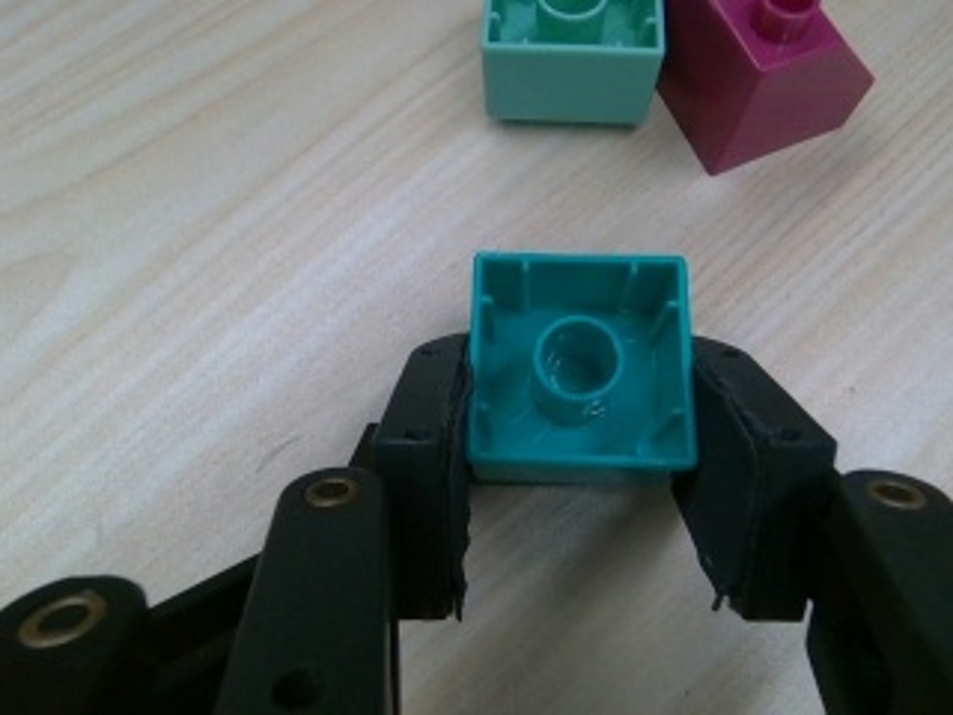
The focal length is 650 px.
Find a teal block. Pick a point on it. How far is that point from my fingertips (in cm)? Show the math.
Where the fingertips would meet: at (572, 400), depth: about 11.4 cm
Teal block: at (573, 52), depth: about 11.1 cm
Ahead = object depth - fingertip depth = 11.1 - 11.4 = -0.3 cm
Right of the fingertips: about 0.0 cm
Down from the fingertips: about -6.0 cm
Distance = sqrt(ahead^2 + right^2 + down^2) = sqrt((-0.3)^2 + 0.0^2 + (-6.0)^2) = 6.0 cm
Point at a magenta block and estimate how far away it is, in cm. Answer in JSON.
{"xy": [766, 81], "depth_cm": 10.5}
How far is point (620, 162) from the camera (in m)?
0.131
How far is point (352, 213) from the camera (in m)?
0.128
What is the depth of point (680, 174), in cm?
13.0
